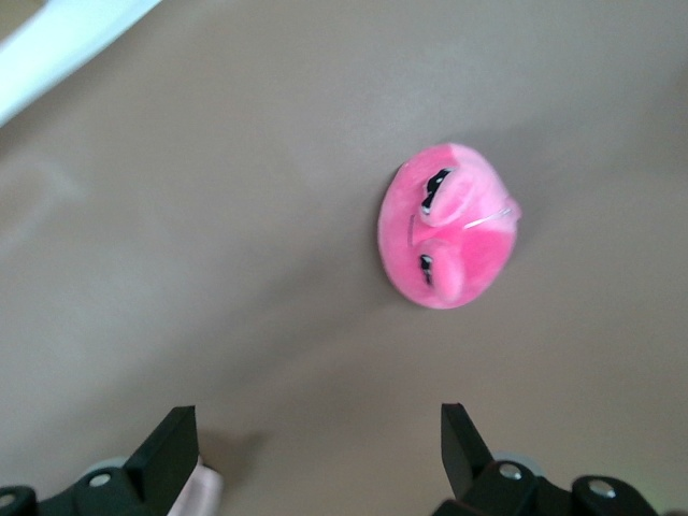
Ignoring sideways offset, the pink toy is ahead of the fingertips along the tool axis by 222 millimeters.
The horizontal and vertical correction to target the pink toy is 106 millimeters to the right and 75 millimeters up.
